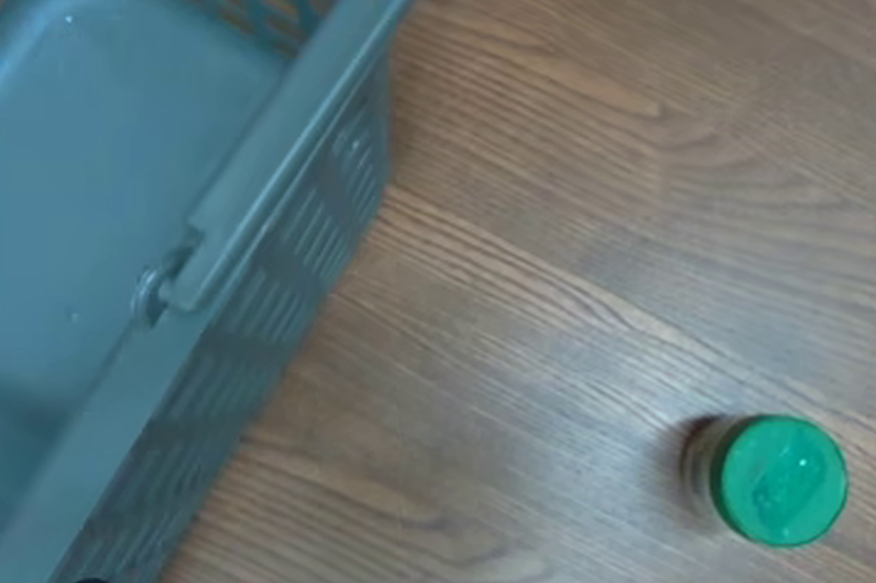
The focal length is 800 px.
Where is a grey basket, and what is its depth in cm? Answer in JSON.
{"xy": [81, 74], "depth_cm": 46.8}
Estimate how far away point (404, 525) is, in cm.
45.9
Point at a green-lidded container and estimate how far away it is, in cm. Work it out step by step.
Location: (762, 461)
Edges: (765, 417), (765, 545)
Apparent size = 545 - 417 = 128 px
Physical size ~ 6.3 cm
Depth = focal length * physical size / apparent size = 800 * 6.3 / 128 = 39.4 cm
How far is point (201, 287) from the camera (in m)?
0.20
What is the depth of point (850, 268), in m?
0.50
